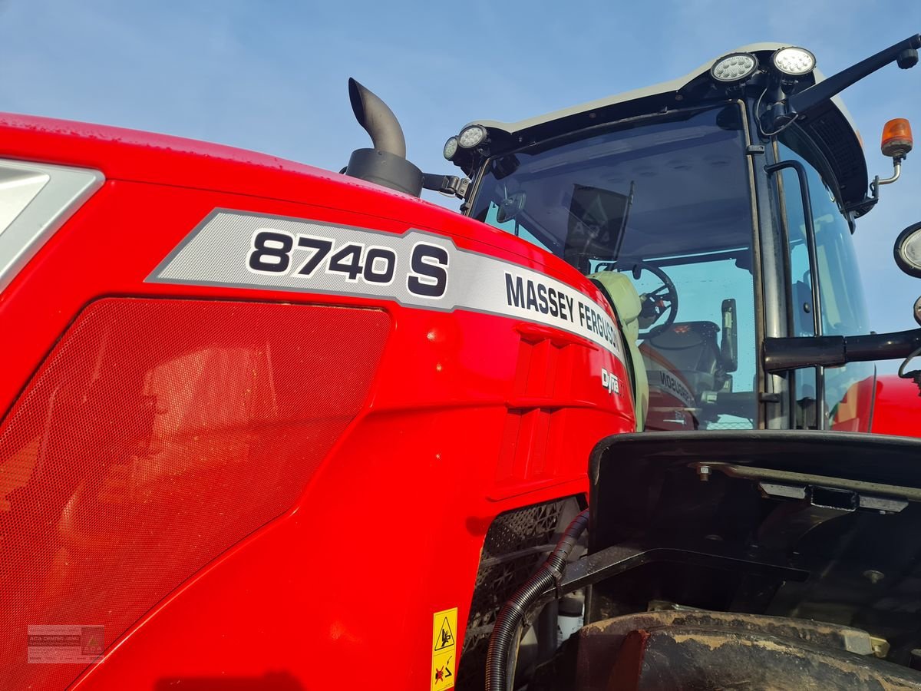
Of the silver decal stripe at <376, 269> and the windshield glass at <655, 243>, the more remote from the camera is the windshield glass.
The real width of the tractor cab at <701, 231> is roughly 1.78 m.
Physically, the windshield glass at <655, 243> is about 1.46 m in length.
